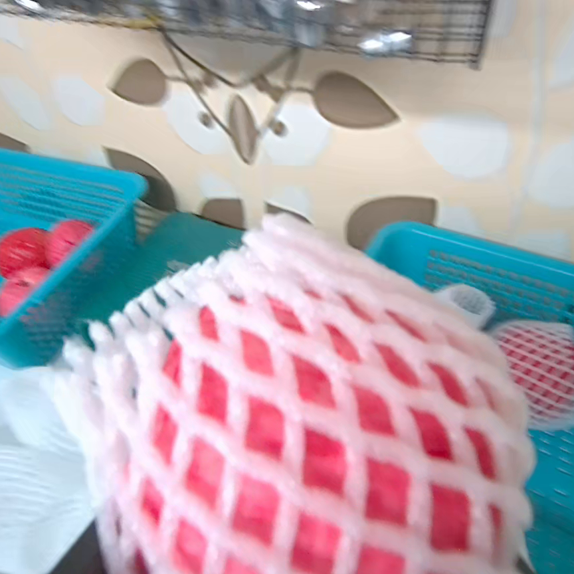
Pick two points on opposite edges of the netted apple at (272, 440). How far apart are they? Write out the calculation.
True span ≈ 7.7 cm
Edges: (75, 440), (531, 440)
Apparent span = 531 − 75 = 456 px
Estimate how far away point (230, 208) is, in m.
0.57
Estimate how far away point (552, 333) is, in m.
0.38
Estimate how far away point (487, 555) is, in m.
0.06
